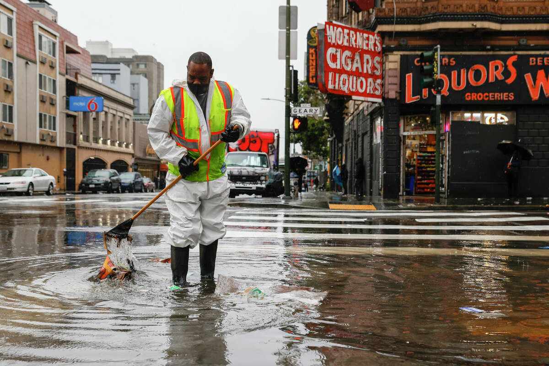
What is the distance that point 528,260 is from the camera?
5.98 metres

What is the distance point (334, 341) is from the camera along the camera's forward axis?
9.56 feet

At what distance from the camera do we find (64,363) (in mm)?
2566

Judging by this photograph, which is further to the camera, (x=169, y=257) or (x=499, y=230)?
(x=499, y=230)

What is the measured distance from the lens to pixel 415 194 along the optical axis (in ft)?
67.6

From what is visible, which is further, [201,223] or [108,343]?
[201,223]

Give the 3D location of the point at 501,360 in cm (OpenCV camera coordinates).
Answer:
(107, 84, 263)

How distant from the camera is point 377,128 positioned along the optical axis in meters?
21.7

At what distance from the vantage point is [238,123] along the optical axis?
438cm

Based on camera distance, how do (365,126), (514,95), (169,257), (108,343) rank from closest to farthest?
(108,343)
(169,257)
(514,95)
(365,126)

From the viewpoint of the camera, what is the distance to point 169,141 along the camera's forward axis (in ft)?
14.1

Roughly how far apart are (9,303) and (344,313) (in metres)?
2.27

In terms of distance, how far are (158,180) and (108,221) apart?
5633 centimetres

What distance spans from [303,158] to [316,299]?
18.1 metres

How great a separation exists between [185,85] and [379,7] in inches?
664

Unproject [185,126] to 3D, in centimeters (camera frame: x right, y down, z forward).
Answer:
(-70, -45, 436)

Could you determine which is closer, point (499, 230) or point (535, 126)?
point (499, 230)

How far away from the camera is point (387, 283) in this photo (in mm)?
4609

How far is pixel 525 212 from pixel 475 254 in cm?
682

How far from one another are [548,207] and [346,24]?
56.1 feet

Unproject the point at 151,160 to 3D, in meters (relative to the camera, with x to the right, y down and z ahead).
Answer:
(-15.63, -2.81, 70.38)

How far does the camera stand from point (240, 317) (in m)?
3.40

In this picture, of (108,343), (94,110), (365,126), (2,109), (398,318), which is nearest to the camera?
(108,343)
